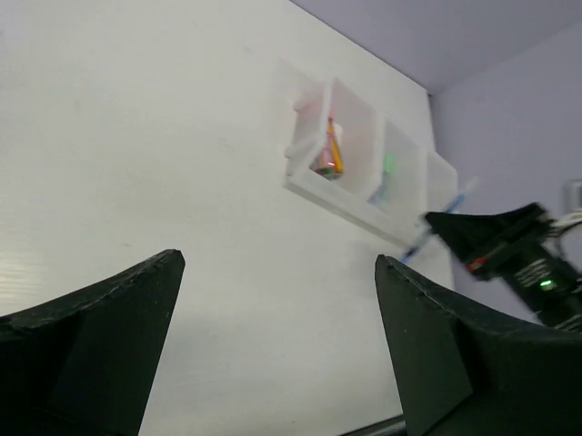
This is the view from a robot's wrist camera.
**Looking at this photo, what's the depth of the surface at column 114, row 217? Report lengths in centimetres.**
Depth: 36.3 centimetres.

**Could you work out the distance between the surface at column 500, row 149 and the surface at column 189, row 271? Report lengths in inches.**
27.8 inches

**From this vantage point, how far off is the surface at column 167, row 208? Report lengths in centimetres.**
It's about 40.1 centimetres away.

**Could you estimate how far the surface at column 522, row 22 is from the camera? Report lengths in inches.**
It's 26.7 inches away.

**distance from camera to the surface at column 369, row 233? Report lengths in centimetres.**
61.9 centimetres from the camera.

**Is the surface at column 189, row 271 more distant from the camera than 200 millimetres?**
yep

